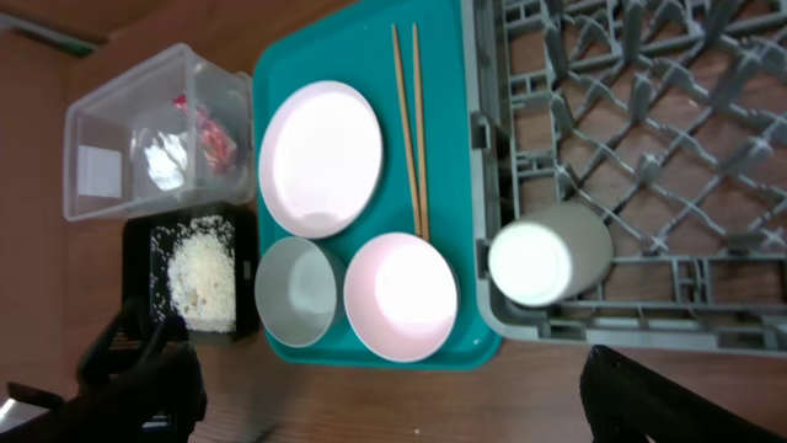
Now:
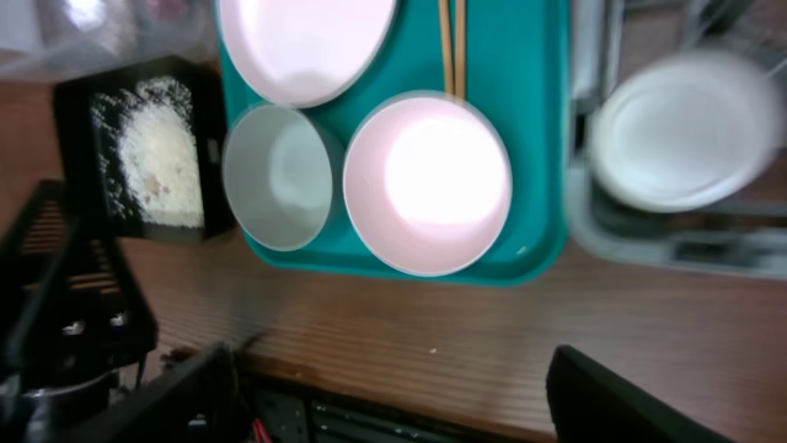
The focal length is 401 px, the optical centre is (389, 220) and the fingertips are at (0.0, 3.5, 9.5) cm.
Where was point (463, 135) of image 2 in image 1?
[426, 261]
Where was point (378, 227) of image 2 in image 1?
[370, 327]
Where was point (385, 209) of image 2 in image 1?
[376, 313]
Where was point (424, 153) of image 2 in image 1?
[402, 272]
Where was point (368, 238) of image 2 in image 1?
[363, 335]
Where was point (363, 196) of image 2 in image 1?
[359, 303]
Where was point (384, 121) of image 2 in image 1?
[372, 250]
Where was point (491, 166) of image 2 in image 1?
[445, 282]
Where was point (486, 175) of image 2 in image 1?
[442, 288]
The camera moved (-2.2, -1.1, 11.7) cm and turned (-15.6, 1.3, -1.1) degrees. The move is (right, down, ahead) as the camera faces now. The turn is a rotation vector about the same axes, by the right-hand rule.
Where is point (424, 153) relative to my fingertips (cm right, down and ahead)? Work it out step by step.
Same point in image 1: (402, 272)
Lens distortion: small
Without the rotation = (402, 272) rotated by (15.6, -1.3, 1.1) degrees = (393, 162)
Disparity in x = 393 - 424 = -31 px
Pixels from centre = 393 - 389 = 4 px
Depth = (focal length × move right - pixels from centre × move ahead) / disparity = (401 × (-2.2) - 4 × 11.7) / (-31) = (-882.2 - 46.8) / (-31) = -929 / (-31) = 30.0 cm
Right of the camera = (x - centre x) × depth / focal length = (424 - 389) × 30.0 / 401 = 2.6 cm
Down from the camera = (y - centre y) × depth / focal length = (153 - 220) × 30.0 / 401 = -5.0 cm
From the fingertips = (right, down, depth) - fingertips = (2.6, -5.0, 30.0) - (0.0, 3.5, 9.5) = (2.6, -8.5, 20.5) cm
Between the fingers? no
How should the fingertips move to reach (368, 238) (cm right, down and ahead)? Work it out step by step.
Same point in image 1: (363, 335)
Lens distortion: small, but the shift is too small to rely on once the turn is undone
Estimated depth ≈ 29.6 cm
Right of the camera = (x - centre x) × depth / focal length = (368 - 389) × 29.6 / 401 = -1.6 cm
Down from the camera = (y - centre y) × depth / focal length = (238 - 220) × 29.6 / 401 = 1.3 cm
From the fingertips = (right, down, depth) - fingertips = (-1.6, 1.3, 29.6) - (0.0, 3.5, 9.5) = (-1.6, -2.2, 20.1) cm
Between the fingers? no
